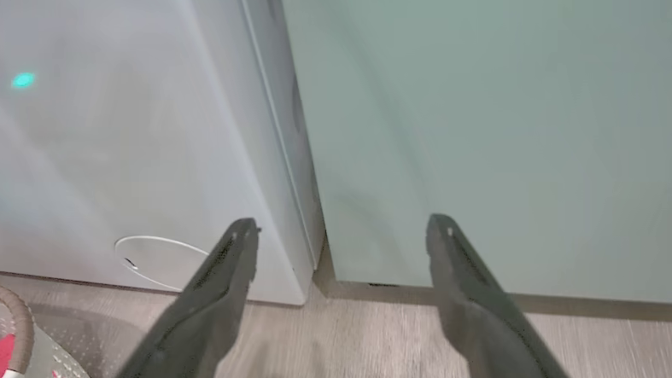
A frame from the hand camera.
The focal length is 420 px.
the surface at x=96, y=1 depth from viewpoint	17 centimetres
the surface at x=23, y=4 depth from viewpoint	18 centimetres
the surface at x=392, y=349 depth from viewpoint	42 centimetres
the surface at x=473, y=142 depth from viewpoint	22 centimetres
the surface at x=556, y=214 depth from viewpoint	25 centimetres
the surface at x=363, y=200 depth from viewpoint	27 centimetres
